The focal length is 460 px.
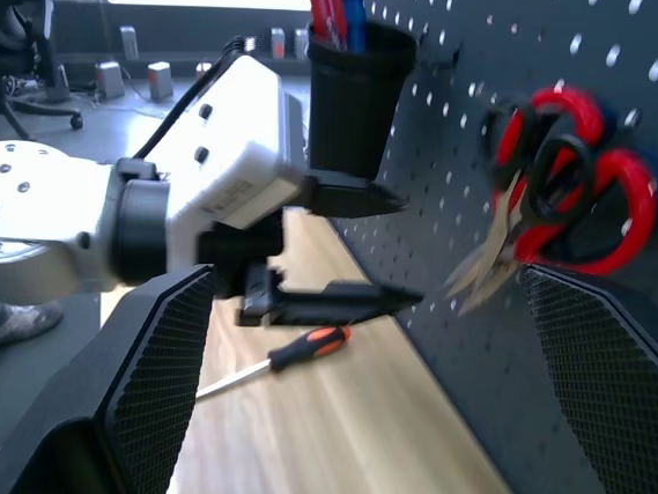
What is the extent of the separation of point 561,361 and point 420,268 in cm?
32.9

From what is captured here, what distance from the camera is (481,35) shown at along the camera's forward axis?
0.286m

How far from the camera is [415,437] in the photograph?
0.378 metres

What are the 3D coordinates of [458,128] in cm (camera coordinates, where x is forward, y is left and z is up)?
(32.6, -9.3, 8.4)

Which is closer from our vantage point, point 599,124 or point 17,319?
point 599,124

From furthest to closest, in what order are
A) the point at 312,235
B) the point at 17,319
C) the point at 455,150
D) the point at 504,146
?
the point at 17,319 → the point at 312,235 → the point at 455,150 → the point at 504,146

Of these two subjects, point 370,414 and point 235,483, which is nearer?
point 235,483

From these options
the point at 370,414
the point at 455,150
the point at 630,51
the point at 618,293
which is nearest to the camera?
the point at 618,293

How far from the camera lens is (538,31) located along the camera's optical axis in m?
0.247

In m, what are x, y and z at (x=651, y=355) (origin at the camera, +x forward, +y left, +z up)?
(0.067, -0.047, -0.016)

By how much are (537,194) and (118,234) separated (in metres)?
0.198

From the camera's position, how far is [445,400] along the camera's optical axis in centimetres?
41.0

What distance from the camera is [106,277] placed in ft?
0.650

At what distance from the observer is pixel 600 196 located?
210mm

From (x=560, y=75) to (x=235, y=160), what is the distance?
0.189 m

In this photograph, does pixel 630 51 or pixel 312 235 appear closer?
pixel 630 51

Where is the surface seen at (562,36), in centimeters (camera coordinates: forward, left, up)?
(23.3, -12.1, 10.9)

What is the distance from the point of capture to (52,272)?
0.612ft

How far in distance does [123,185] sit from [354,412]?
280mm

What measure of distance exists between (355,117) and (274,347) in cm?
24.0

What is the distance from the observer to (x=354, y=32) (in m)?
0.330

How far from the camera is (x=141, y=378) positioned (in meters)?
0.066

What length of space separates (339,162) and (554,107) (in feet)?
0.539
